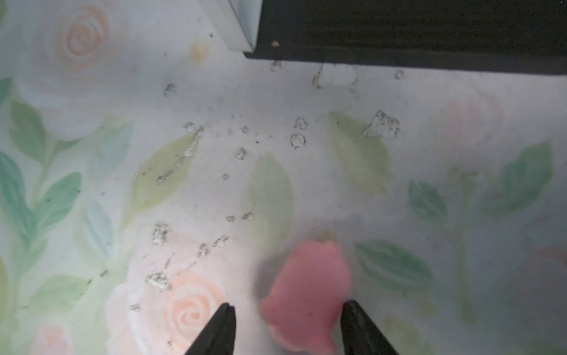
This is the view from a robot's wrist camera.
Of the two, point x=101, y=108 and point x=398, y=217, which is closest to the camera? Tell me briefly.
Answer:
Pretty sure it's point x=398, y=217.
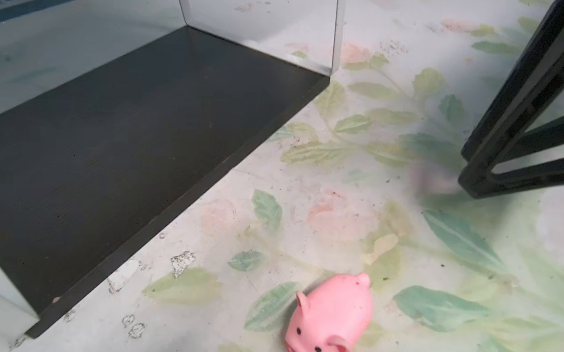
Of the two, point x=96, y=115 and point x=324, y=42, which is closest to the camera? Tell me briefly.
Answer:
Pretty sure it's point x=96, y=115.
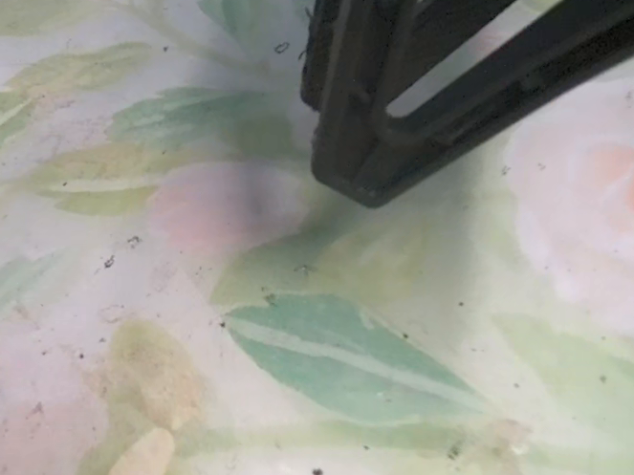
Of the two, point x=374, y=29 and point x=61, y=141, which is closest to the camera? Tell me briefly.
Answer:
Pretty sure it's point x=374, y=29.
